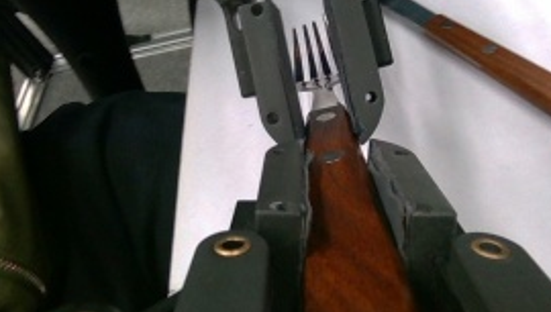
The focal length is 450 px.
In this photo, does the knife seen at column 513, row 70 lie less than 10 cm from the point the shot was taken from? Write 1 for yes and 0 for no. Answer: 0
how far behind pixel column 403, row 253, depth-wise, is pixel column 521, row 96? [centimetres] Round it. Answer: 12
Please tell me the depth of pixel column 517, row 35 as seen from the camera. [centimetres] Round it. Answer: 22
What is the distance between pixel column 292, row 111 and the knife seen at column 513, row 70, measured point to point? [centimetres] Round it. Answer: 13
Is pixel column 160, row 278 further back in the scene than pixel column 435, row 107? Write 1 for yes and 0 for no. Answer: 1
If I'm looking through this camera, how far away is pixel column 360, row 113? [centimetres] Round it. Answer: 11
What's the camera depth reading for pixel column 292, row 111? [centimetres] Round it. Answer: 12
How far is pixel column 517, row 35 away from pixel column 160, row 278? [centimetres] Round it. Answer: 25
